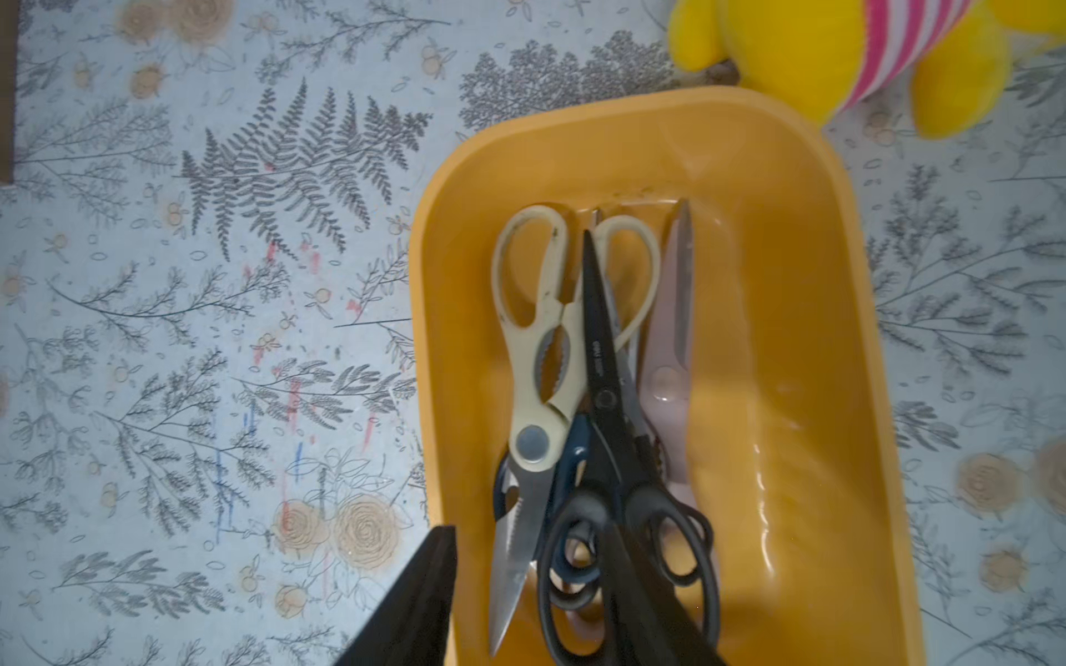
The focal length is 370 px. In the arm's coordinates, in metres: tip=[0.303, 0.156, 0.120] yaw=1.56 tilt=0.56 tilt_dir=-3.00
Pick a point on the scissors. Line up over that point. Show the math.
Scissors: at (542, 422)
Spot straight below the gripper: (545, 468)
Error right in the image ≈ -0.001 m
Error up in the image ≈ 0.020 m
Image right, in the arm's axes = (cos(yaw), sin(yaw)) = (cos(1.56), sin(1.56)) = (0.011, 1.000)
Image up, in the arm's axes = (-sin(yaw), cos(yaw)) = (-1.000, 0.011)
Move = error right · image right + error up · image up = -0.001 · (0.011, 1.000) + 0.020 · (-1.000, 0.011) = (-0.020, -0.001) m
Goal = tip + move = (0.303, 0.156) + (-0.020, -0.001) = (0.283, 0.155) m
Distance to move = √((-0.020)² + (-0.001)²) = 0.02002 m
Lined up to begin with (within 0.02 m)? 0.02002 ≥ 0.02, so no
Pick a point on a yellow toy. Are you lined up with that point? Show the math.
Yellow toy: at (812, 51)
Spot straight below the gripper: (545, 468)
Error right in the image ≈ 0.099 m
Error up in the image ≈ 0.152 m
Image right, in the arm's axes = (cos(yaw), sin(yaw)) = (cos(1.56), sin(1.56)) = (0.011, 1.000)
Image up, in the arm's axes = (-sin(yaw), cos(yaw)) = (-1.000, 0.011)
Move = error right · image right + error up · image up = 0.099 · (0.011, 1.000) + 0.152 · (-1.000, 0.011) = (-0.151, 0.101) m
Goal = tip + move = (0.303, 0.156) + (-0.151, 0.101) = (0.152, 0.257) m
Distance to move = √((-0.151)² + 0.101²) = 0.182 m
Lined up (within 0.02 m)? 0.182 ≥ 0.02, so no
